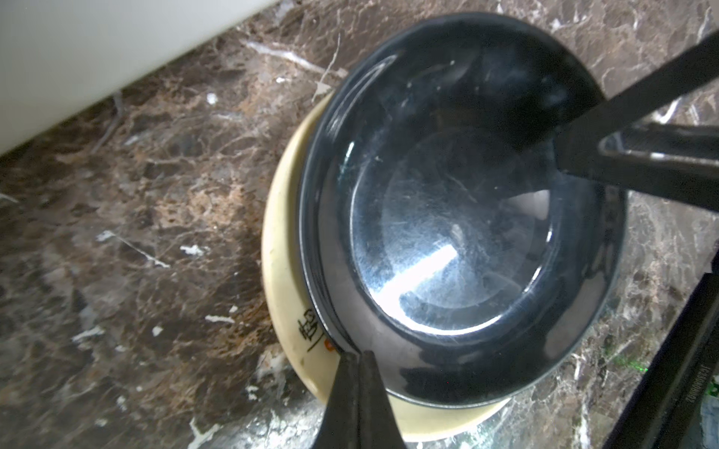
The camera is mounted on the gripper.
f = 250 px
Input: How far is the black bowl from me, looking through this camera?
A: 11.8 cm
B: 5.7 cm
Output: A
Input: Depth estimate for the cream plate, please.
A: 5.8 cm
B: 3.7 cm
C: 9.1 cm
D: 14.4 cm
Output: C
